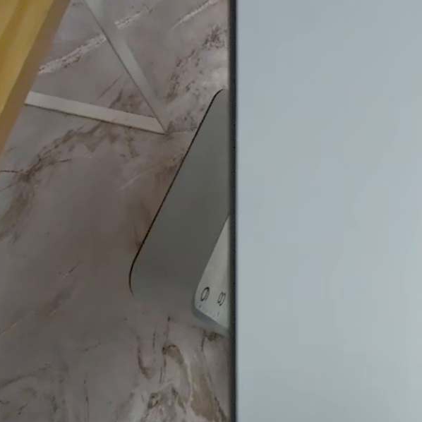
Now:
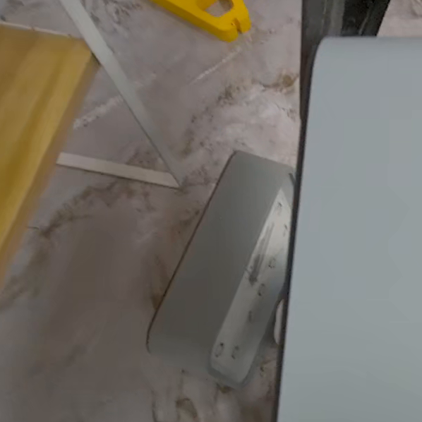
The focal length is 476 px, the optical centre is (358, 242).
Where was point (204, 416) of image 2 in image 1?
[190, 362]
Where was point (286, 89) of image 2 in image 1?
hidden
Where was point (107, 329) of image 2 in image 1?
[91, 275]
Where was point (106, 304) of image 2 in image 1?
[90, 250]
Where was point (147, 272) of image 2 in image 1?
[131, 218]
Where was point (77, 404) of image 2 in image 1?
[61, 349]
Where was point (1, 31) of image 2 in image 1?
out of view
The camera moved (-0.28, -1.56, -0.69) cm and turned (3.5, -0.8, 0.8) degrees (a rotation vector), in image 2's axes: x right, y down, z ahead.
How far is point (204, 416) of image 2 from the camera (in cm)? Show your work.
In image 1: (190, 362)
Lens distortion: small, but non-square pixels can throw off triangulation
Depth by eye ≈ 36.5 cm
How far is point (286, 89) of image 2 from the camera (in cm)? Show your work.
In image 1: hidden, so can't triangulate
Depth by eye ≈ 46.9 cm
